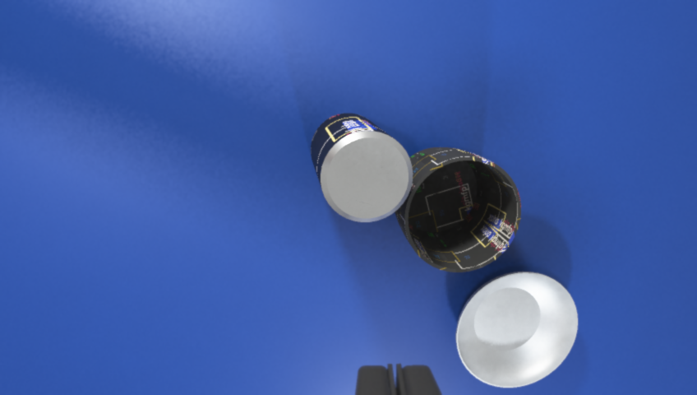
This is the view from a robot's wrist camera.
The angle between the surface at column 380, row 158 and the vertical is 90 deg.
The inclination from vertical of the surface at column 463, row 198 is 90 deg.
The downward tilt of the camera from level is 74 deg.
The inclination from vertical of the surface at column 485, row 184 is 7 deg.
